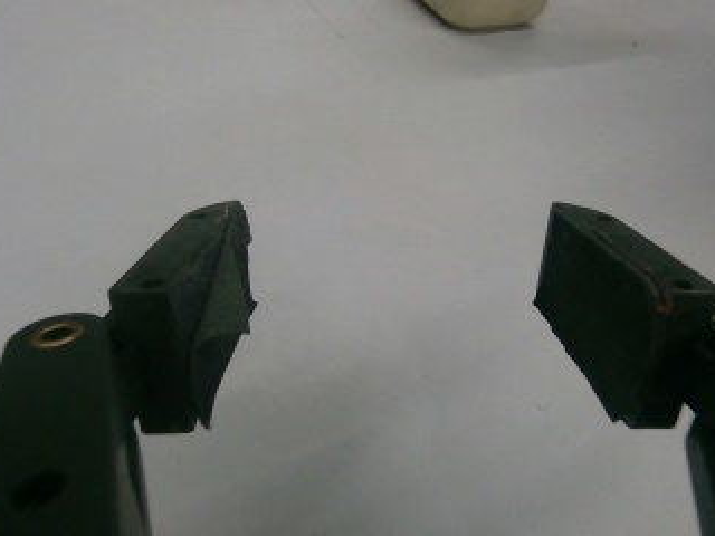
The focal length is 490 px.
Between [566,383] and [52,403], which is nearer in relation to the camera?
[52,403]

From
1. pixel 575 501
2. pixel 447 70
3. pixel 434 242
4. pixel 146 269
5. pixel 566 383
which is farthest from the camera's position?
pixel 447 70

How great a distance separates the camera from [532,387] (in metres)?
0.153

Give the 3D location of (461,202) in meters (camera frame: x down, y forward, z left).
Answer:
(-0.028, 0.206, -0.044)

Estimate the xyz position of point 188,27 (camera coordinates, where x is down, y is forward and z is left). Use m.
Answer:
(-0.133, 0.271, 0.093)

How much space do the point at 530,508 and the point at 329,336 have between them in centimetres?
7.6

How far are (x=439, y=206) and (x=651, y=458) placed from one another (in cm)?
11.6

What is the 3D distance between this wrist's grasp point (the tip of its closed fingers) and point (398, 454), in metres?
0.063

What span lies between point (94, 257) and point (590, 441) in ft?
0.557

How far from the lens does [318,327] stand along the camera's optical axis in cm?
15.8

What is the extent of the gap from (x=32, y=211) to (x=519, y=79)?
0.252 meters

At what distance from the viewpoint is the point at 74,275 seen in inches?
6.29

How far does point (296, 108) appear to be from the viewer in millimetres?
234

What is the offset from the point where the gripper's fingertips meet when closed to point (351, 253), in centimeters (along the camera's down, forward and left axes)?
(-0.1, 7.2, 1.0)

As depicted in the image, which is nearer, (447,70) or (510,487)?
(510,487)

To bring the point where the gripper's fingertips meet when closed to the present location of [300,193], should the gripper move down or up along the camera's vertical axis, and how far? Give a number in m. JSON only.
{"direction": "up", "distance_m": 0.026}

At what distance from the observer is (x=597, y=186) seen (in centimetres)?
22.4

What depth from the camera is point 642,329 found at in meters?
0.076

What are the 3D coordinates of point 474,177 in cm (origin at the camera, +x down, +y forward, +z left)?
(-4.1, 21.7, -5.3)

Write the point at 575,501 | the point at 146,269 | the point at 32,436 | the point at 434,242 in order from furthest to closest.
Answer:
the point at 434,242 → the point at 575,501 → the point at 146,269 → the point at 32,436

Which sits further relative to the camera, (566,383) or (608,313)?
(566,383)

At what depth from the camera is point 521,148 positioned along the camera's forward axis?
236 mm

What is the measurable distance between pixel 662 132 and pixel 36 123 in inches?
12.15

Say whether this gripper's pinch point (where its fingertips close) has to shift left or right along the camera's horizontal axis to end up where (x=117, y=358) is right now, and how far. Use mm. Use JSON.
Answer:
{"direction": "left", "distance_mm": 43}

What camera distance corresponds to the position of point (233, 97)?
23.4cm

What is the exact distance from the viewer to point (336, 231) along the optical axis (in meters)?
0.186

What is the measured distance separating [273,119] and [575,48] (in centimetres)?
21.9
